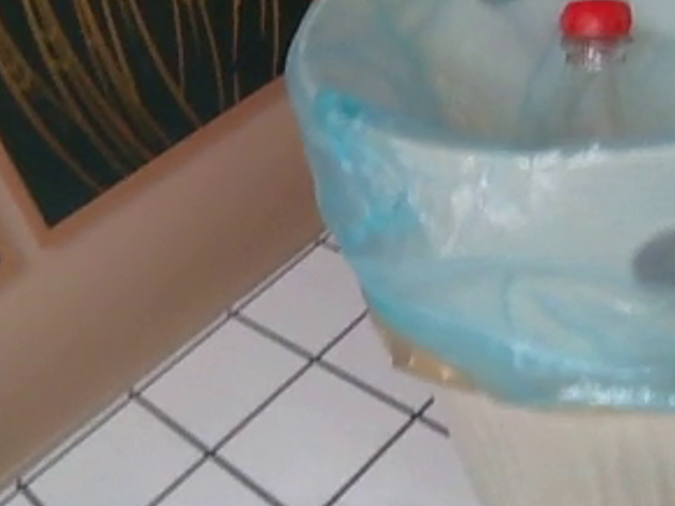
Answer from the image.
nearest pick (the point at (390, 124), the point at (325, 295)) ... the point at (390, 124)
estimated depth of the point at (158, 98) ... 736mm
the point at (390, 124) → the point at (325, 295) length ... 446mm
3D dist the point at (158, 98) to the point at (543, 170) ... 537mm
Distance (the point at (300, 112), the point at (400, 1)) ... 128mm
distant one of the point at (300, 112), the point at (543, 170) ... the point at (300, 112)
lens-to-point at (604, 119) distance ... 464mm
